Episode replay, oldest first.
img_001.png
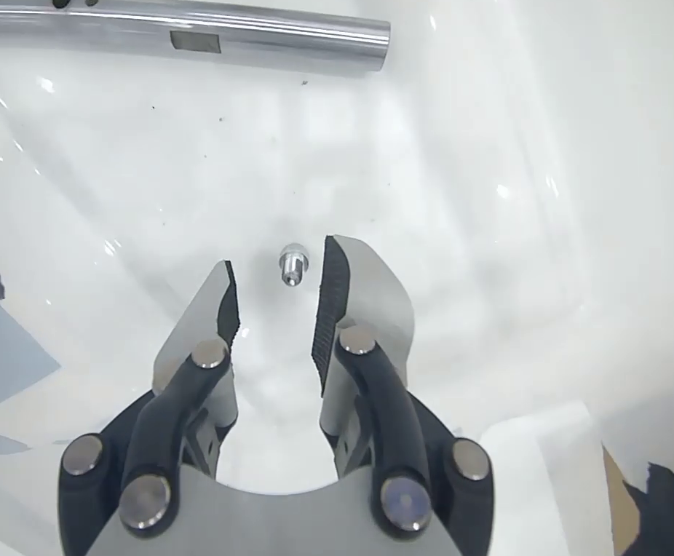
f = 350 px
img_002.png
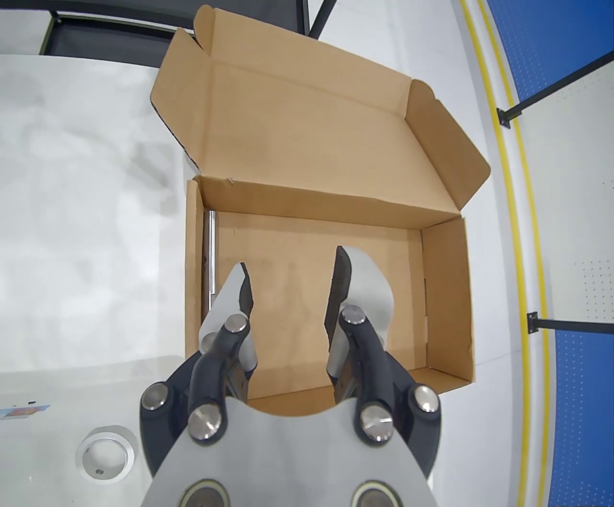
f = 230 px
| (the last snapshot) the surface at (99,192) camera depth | 9 in |
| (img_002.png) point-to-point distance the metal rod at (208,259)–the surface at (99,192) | 5 in |
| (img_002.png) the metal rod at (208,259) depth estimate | 9 in |
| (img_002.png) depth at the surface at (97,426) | 8 in |
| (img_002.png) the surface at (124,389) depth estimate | 8 in |
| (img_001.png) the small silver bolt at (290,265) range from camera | 6 in |
